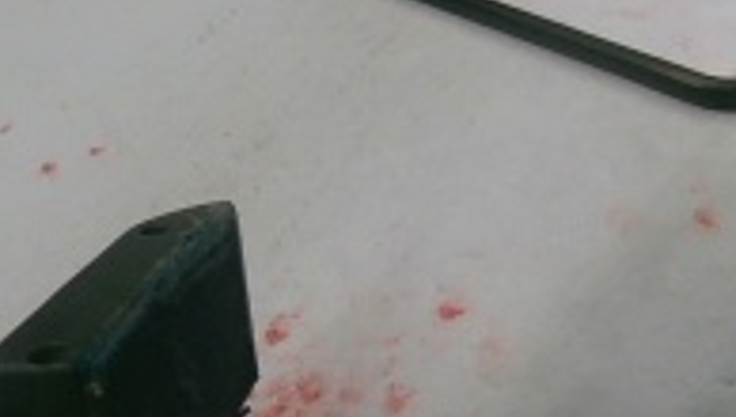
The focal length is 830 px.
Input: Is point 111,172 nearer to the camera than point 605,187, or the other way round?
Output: point 605,187
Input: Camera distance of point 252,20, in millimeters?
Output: 211 millimetres
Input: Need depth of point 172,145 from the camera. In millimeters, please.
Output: 194 millimetres
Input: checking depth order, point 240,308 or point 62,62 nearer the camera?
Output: point 240,308
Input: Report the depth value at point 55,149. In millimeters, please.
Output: 210 millimetres
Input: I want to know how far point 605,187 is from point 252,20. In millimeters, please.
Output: 104 millimetres
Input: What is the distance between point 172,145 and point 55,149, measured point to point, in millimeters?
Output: 33 millimetres
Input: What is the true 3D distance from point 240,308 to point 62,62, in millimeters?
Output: 143 millimetres
